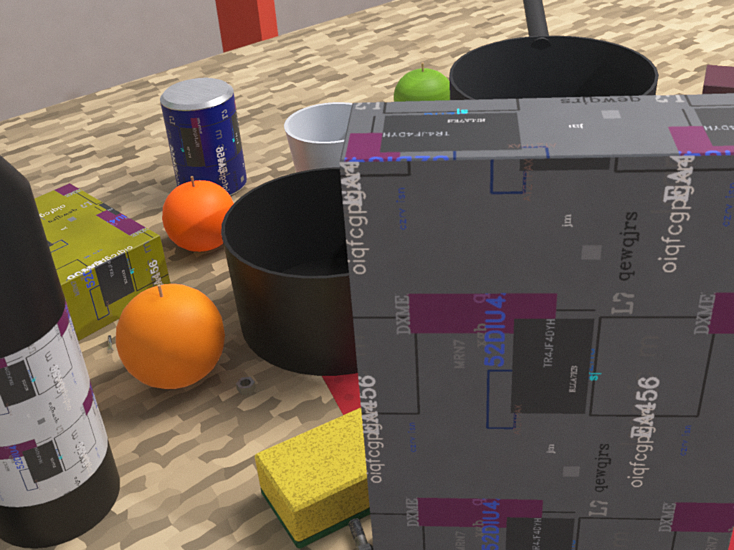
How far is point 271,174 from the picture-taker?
39.53 inches

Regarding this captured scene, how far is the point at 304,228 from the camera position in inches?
32.63

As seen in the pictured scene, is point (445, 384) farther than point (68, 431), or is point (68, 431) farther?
point (68, 431)

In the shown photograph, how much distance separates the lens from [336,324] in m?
0.690

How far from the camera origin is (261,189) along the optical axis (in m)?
0.785

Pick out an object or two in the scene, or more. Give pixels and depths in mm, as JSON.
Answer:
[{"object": "sponge", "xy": [317, 479], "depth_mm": 582}, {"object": "bolt", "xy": [359, 536], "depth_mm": 578}]

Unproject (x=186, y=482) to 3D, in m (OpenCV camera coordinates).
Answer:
(-0.125, 0.144, 0.638)

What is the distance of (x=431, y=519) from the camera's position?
0.500 metres

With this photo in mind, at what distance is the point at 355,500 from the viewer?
0.589m

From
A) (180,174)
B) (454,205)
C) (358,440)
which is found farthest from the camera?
(180,174)

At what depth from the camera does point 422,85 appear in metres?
1.034

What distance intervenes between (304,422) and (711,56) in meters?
0.817

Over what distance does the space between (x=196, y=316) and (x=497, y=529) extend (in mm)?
292

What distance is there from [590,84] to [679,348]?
62.2 centimetres

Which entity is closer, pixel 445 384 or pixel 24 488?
pixel 445 384

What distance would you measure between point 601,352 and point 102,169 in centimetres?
75.2

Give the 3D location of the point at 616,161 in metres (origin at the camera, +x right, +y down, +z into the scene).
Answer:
(0.100, -0.046, 0.370)

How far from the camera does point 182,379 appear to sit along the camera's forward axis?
690 mm
